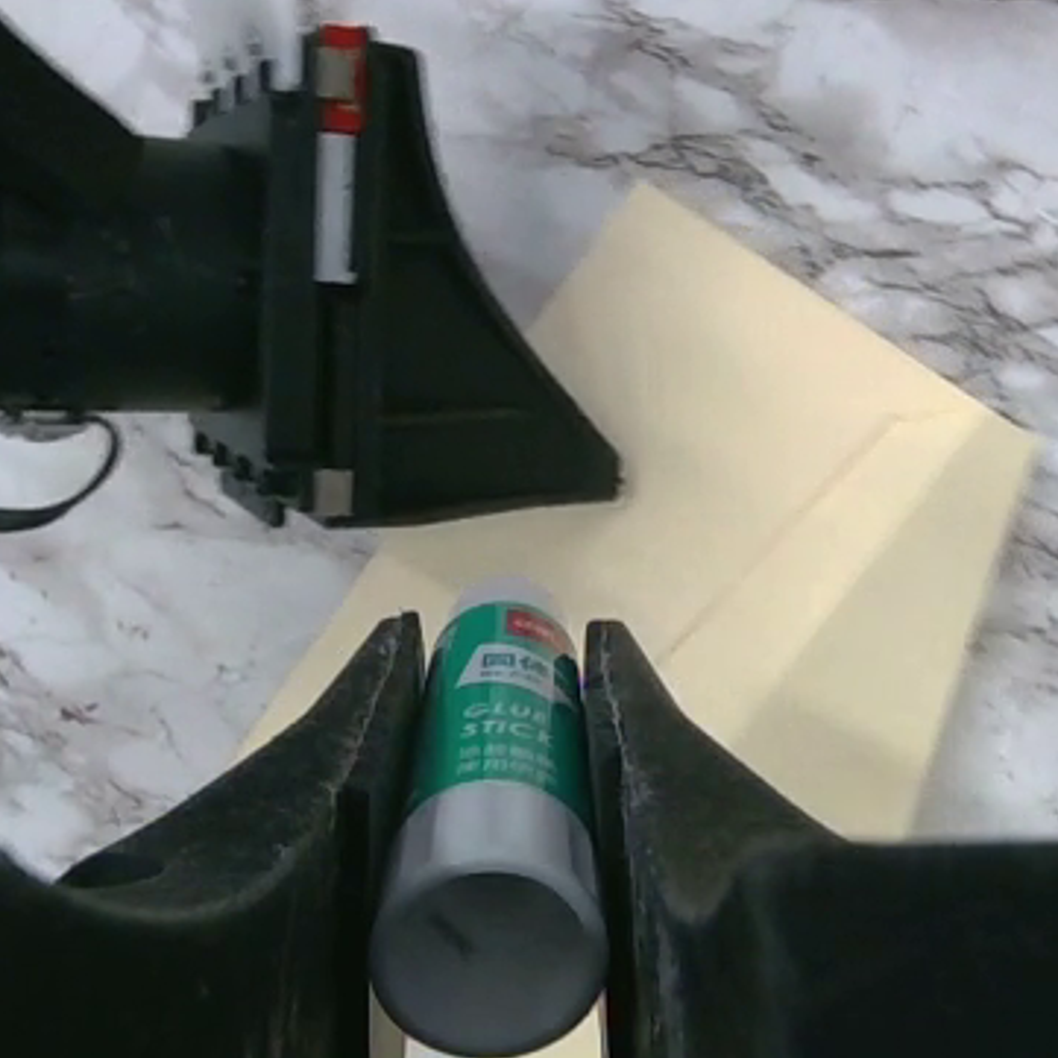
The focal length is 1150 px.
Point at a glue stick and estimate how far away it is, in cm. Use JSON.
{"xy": [496, 766], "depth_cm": 11.0}
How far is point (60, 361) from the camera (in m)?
0.21
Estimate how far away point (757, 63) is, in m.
0.30
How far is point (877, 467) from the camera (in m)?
0.29
